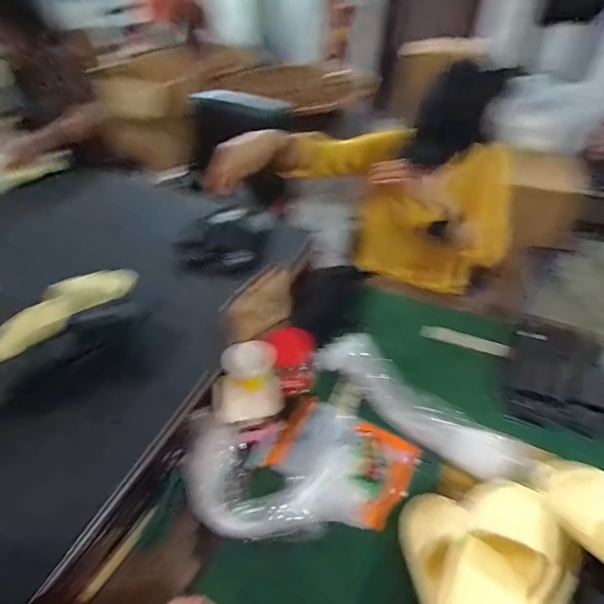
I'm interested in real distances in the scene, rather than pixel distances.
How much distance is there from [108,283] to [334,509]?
2.108 ft

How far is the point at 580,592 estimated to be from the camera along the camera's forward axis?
49.3 cm

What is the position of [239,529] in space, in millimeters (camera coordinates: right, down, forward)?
(-101, 369, 619)

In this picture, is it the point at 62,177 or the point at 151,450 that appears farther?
the point at 62,177

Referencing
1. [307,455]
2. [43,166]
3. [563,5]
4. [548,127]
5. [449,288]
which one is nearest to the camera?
[307,455]

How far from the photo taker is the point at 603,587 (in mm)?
481

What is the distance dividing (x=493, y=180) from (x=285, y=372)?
0.747 m

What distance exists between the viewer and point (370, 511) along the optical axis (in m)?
0.658

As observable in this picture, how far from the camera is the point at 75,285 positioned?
83.1 centimetres

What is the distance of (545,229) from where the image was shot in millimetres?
1536

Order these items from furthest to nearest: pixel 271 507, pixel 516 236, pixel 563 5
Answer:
pixel 563 5 > pixel 516 236 > pixel 271 507

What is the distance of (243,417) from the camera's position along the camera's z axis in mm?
761

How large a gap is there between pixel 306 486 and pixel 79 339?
0.536 m

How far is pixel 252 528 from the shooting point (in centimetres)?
62.0

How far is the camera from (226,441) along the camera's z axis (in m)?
0.736

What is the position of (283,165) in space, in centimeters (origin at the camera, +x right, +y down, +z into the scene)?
(-4.3, -32.3, 90.3)

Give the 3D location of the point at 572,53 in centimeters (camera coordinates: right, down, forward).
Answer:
(143.1, -131.3, 201.9)

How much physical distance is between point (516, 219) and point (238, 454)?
134.7cm

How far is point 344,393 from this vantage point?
82.0 centimetres

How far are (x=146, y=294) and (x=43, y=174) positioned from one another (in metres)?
0.860

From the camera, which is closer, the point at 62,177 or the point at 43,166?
the point at 43,166

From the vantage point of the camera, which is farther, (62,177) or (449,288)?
(62,177)

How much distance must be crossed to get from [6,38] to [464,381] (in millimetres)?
2055
